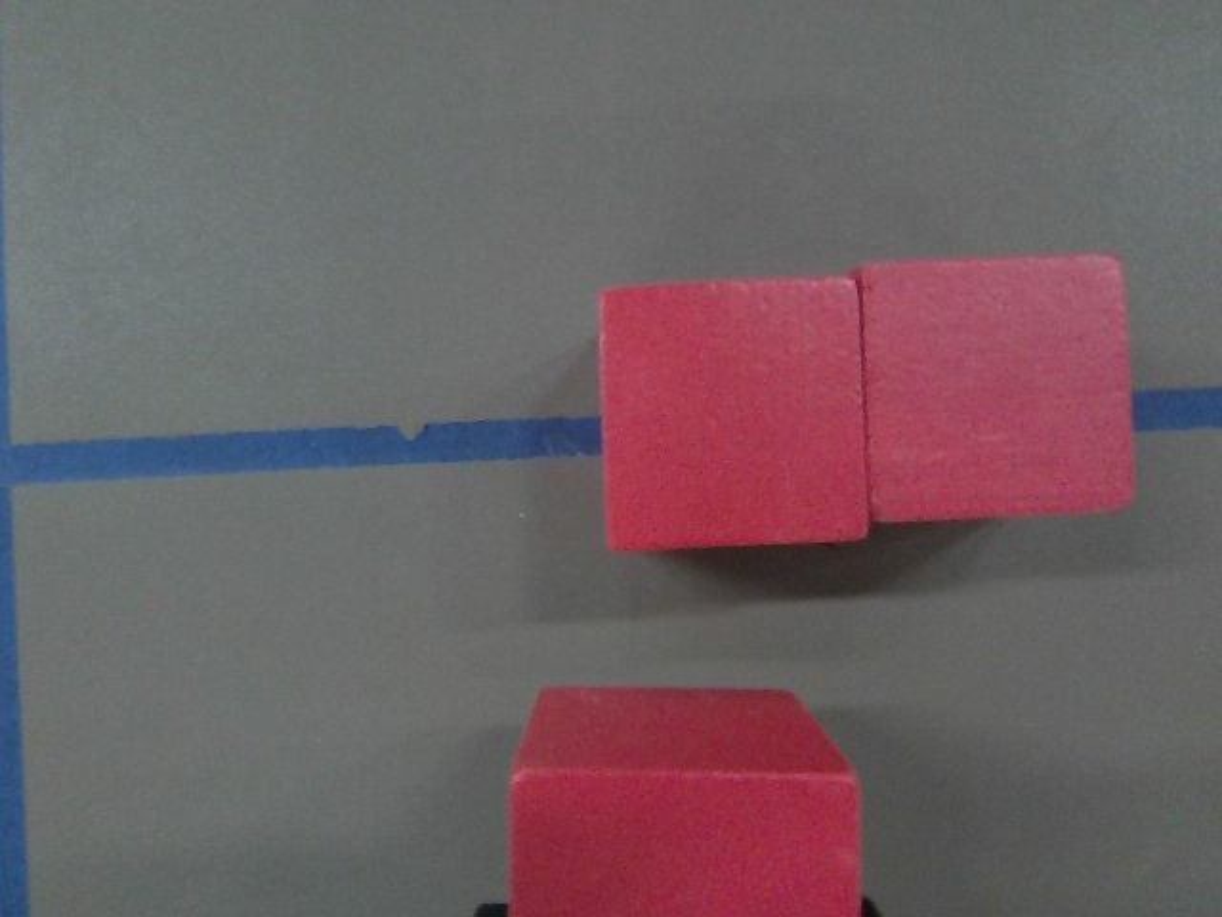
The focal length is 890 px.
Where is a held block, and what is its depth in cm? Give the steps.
Location: (686, 801)
Endpoints: (508, 801), (862, 801)
Apparent size = 862 − 508 = 354 px
True size ≈ 5.4 cm
Distance = focal length × true size ÷ apparent size = 890 × 5.4 ÷ 354 = 13.6 cm
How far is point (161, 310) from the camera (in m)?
0.219
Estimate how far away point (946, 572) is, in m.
0.218
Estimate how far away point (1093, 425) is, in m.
0.172
